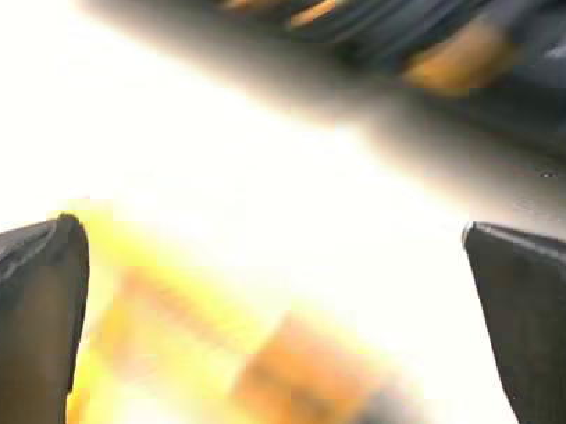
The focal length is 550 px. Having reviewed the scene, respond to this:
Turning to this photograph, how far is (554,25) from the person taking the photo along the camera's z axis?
0.723ft

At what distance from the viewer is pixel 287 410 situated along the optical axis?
14.7 centimetres

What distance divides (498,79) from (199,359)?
144 millimetres

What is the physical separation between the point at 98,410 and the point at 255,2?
19.4cm

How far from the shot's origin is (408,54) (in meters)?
0.223

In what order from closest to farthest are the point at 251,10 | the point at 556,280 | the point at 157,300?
the point at 556,280, the point at 157,300, the point at 251,10

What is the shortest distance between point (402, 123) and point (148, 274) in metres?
0.115

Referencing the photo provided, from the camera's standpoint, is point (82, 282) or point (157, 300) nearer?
point (82, 282)

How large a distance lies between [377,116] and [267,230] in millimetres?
71

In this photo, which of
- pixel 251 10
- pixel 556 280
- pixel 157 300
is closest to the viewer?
pixel 556 280

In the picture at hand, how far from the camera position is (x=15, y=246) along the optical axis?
7.1 centimetres

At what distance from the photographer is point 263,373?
15.6 cm

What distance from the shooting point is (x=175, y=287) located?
0.599ft

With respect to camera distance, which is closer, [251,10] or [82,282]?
[82,282]

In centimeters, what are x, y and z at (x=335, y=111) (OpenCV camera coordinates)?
(2.2, -4.2, 23.4)

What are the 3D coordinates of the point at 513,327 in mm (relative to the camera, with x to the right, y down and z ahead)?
(36, 18, 86)

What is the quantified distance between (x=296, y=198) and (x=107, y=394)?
95mm

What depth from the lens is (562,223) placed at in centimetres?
17.7

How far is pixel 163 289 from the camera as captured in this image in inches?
7.18

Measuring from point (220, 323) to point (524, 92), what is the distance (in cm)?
13.2

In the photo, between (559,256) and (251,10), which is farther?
(251,10)

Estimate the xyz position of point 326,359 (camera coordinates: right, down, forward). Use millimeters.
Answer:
(12, 42, 155)

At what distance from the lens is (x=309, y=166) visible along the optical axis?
21.5 cm
